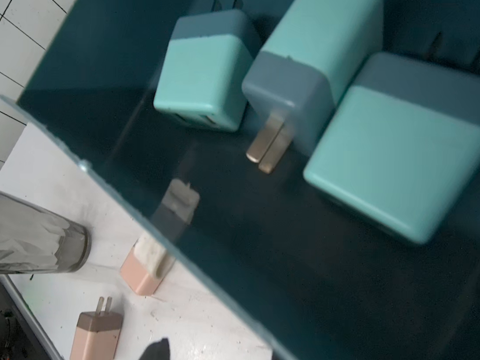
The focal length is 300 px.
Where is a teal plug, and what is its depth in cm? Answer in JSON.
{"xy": [420, 118], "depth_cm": 8.4}
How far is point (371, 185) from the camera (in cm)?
8.6
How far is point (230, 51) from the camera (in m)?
0.12
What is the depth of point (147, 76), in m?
0.17
